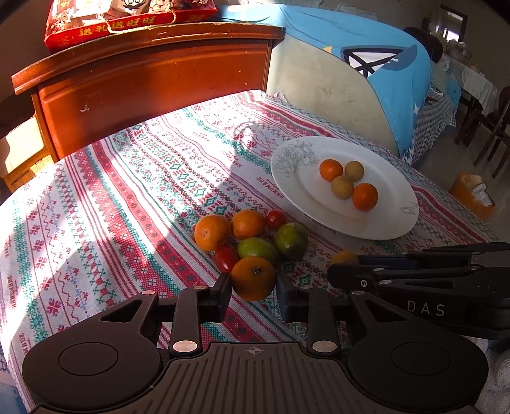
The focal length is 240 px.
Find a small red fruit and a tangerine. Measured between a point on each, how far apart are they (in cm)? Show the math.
Small red fruit: at (275, 219), depth: about 20.9 cm
Tangerine: at (213, 231), depth: about 18.9 cm
Offset across the image: about 5.2 cm
Depth offset = 20.9 - 18.9 = 2.0 cm
Distance = sqrt(offset across the image^2 + depth offset^2) = sqrt(5.2^2 + 2.0^2) = 5.6 cm
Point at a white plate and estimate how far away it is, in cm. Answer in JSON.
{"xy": [296, 160], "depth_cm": 30.1}
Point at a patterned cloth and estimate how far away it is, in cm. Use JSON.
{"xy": [99, 229], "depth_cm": 20.0}
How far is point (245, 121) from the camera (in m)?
0.375
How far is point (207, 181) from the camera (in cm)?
26.1
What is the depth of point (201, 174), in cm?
26.7
